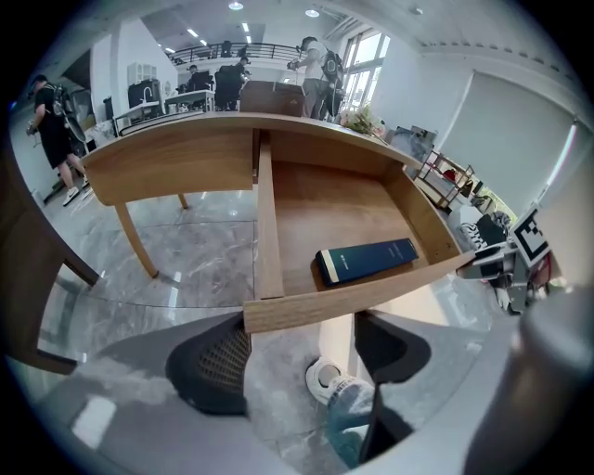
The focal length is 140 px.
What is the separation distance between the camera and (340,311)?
0.08 meters

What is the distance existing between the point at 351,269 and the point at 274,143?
0.26m

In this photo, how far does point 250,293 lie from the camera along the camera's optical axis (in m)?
0.42

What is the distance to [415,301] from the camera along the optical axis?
0.50 metres

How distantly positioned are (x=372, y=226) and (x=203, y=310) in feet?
1.64

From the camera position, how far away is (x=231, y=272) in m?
0.46

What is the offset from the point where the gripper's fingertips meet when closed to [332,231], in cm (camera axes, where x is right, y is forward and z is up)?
(3.7, 9.7, 6.9)

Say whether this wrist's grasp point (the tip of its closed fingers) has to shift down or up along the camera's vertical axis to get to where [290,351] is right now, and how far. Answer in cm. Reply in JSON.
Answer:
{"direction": "down", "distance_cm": 25.3}

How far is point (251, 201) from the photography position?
0.73 meters

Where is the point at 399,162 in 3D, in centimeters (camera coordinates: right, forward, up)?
(25.2, 29.4, 20.6)

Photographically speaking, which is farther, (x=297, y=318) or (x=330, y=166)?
(x=330, y=166)

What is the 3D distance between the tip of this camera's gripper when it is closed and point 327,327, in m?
0.36

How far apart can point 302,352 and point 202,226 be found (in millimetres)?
630

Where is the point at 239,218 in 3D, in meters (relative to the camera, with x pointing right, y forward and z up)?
(-0.301, 0.636, 0.112)

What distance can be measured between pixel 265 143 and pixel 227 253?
0.44 m

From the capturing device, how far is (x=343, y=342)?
370 mm

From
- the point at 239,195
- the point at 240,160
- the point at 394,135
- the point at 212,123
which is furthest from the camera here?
the point at 394,135

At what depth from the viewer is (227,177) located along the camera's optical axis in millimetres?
223

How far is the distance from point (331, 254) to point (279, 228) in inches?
3.06

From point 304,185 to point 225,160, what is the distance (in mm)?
145

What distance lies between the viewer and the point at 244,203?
28.23 inches

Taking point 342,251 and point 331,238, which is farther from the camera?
point 331,238

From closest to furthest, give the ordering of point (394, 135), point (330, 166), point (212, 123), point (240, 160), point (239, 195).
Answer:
point (212, 123) → point (240, 160) → point (330, 166) → point (239, 195) → point (394, 135)

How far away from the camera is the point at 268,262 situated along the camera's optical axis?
0.09 m

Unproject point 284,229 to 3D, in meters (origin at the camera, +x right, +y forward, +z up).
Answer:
(-0.025, 0.189, 0.017)

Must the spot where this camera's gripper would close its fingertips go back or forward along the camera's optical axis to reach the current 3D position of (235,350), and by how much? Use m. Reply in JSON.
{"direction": "back", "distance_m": 0.049}

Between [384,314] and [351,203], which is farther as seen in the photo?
[351,203]
